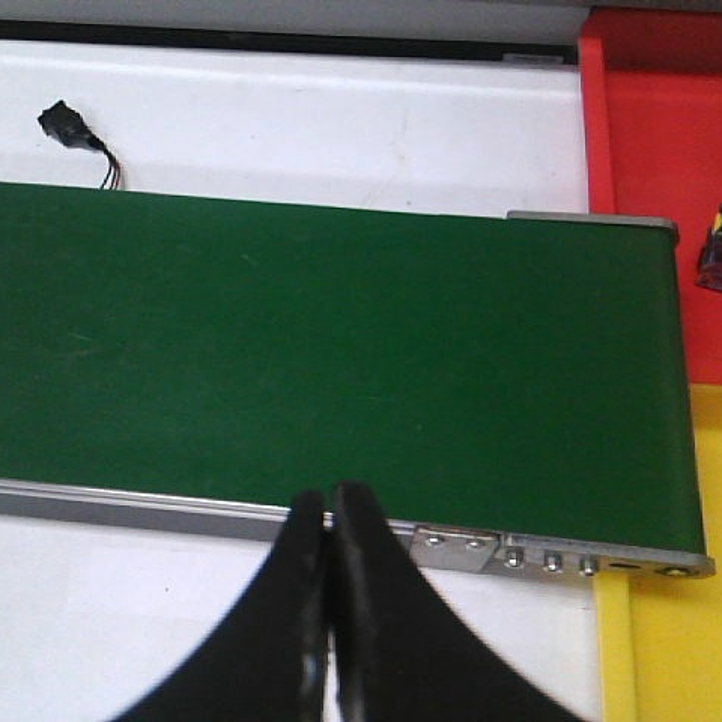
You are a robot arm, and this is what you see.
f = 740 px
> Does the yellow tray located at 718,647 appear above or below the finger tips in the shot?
Below.
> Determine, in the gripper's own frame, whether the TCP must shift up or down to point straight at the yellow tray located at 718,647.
Down.
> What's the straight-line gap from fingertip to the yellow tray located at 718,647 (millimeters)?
Roughly 286 mm.
